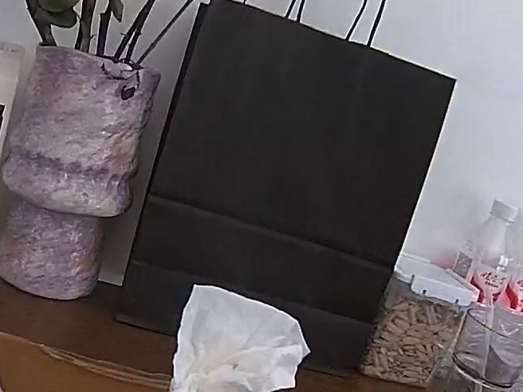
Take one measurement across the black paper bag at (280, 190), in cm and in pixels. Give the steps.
True size ≈ 24.9 cm
Opposite edges: (157, 155), (407, 226)
Size in the image = √((407 - 157)² + (226 - 155)²) = 260 px
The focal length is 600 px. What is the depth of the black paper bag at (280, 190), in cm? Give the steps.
Distance = focal length × true size / size in the image = 600 × 24.9 / 260 = 57.5 cm
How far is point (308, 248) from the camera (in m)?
0.566
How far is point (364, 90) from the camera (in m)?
0.526
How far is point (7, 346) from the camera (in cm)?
33.7
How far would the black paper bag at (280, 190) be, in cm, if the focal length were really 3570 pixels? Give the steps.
Distance = focal length × true size / size in the image = 3570 × 24.9 / 260 = 341.9 cm
